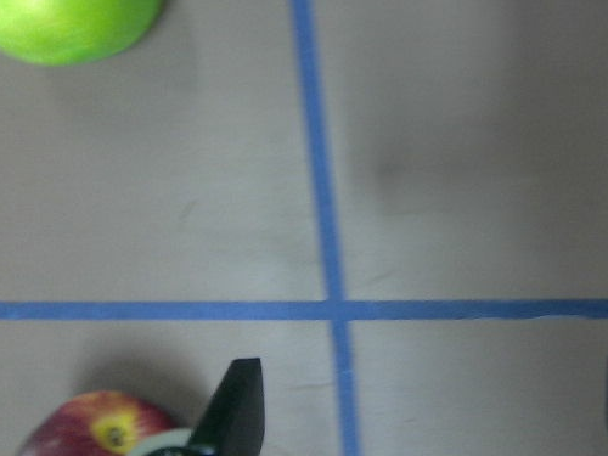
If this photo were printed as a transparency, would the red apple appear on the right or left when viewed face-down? right
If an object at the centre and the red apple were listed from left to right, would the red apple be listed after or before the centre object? before
